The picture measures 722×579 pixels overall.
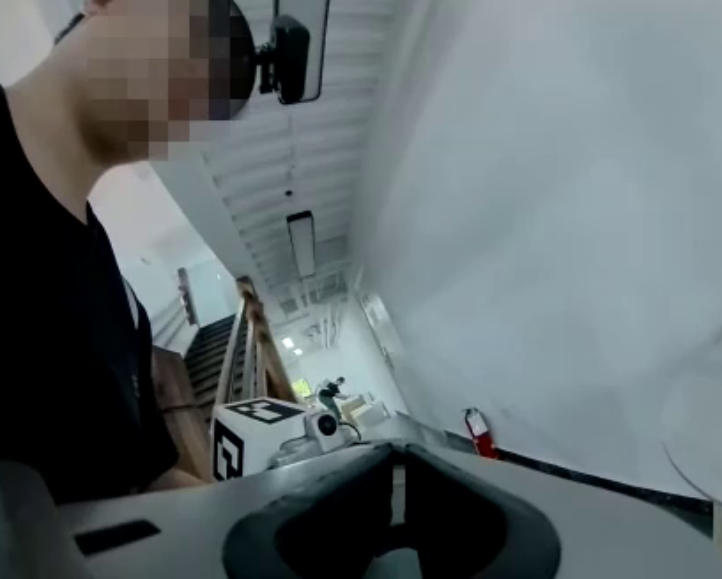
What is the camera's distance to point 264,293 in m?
3.566

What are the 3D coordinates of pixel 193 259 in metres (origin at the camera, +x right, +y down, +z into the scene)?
(-3.453, -0.669, 5.239)

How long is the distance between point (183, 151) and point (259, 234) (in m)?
1.301

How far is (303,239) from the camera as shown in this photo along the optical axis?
7.887 feet

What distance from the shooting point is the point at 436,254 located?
5.226ft

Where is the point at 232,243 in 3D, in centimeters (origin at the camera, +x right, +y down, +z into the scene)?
(-111.5, -40.9, 227.5)

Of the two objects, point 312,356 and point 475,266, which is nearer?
point 475,266

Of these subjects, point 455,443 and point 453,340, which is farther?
point 455,443

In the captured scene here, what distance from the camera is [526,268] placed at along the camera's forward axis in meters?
0.961

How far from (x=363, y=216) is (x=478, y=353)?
5.552ft

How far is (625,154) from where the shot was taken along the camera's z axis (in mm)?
477

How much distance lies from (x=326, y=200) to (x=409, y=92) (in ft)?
4.676

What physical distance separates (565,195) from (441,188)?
70.0cm

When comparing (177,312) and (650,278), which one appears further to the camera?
(177,312)

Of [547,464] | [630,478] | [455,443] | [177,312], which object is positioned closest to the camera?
[630,478]

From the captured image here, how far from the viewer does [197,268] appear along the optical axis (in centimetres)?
508.1

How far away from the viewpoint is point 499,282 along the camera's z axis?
3.731 ft

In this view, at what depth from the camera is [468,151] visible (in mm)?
1054

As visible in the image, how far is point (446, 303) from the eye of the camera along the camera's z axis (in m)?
1.665

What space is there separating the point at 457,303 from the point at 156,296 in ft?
13.902

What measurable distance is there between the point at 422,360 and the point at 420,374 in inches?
10.03

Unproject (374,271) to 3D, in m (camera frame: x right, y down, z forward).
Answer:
(0.136, -0.187, 2.807)

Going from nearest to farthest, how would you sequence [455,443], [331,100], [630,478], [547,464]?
[630,478], [547,464], [331,100], [455,443]
